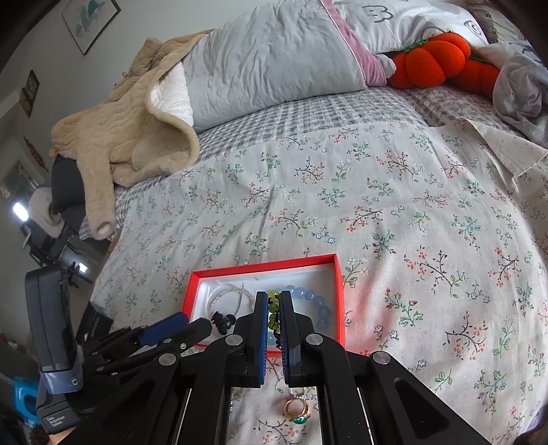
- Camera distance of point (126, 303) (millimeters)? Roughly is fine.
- 348 millimeters.
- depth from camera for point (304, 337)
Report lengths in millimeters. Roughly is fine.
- 78 millimeters.
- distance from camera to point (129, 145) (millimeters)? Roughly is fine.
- 774 millimeters.
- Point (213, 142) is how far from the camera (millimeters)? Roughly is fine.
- 588 millimeters.
